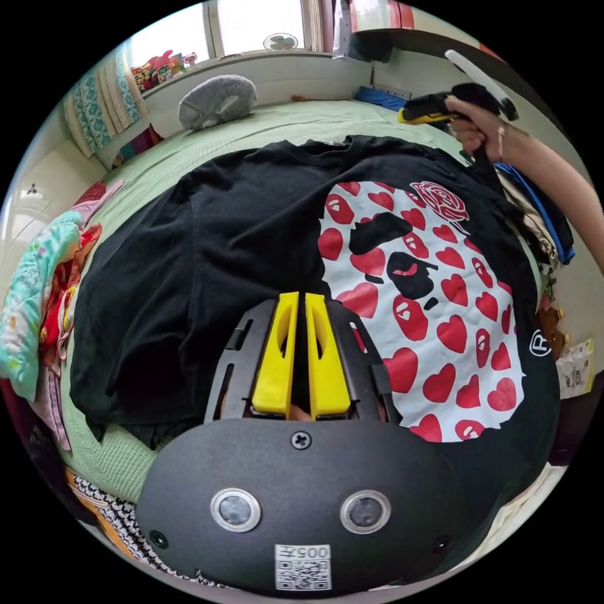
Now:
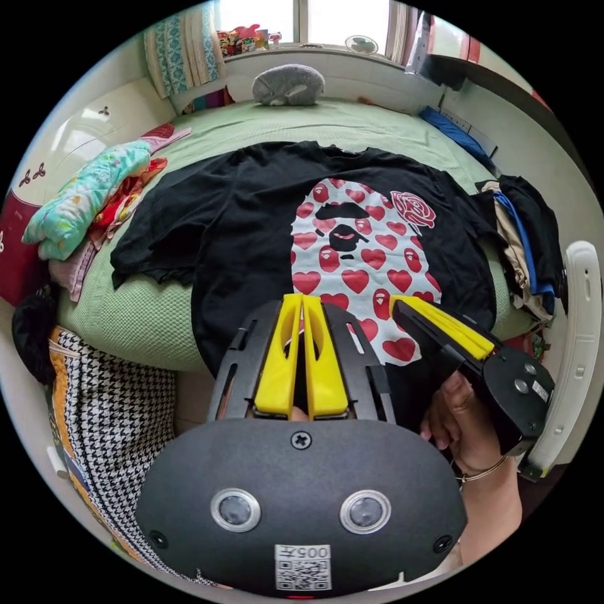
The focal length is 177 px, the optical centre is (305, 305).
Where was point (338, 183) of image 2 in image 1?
[352, 188]
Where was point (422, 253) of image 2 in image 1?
[483, 258]
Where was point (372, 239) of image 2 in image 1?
[438, 262]
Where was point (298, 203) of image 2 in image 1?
[315, 235]
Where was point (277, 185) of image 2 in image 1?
[266, 213]
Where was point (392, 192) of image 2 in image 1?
[412, 185]
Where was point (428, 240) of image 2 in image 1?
[476, 237]
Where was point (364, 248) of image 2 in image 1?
[441, 279]
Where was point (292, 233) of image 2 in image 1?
[337, 293]
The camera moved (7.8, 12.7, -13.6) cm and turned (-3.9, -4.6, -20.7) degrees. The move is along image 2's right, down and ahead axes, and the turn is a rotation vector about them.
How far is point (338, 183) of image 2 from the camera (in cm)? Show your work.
Same point in image 1: (352, 188)
Lens distortion: too large to triangulate
Estimated depth ≈ 35.1 cm
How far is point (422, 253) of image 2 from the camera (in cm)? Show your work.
Same point in image 1: (483, 258)
Lens distortion: too large to triangulate
Estimated depth ≈ 30.1 cm
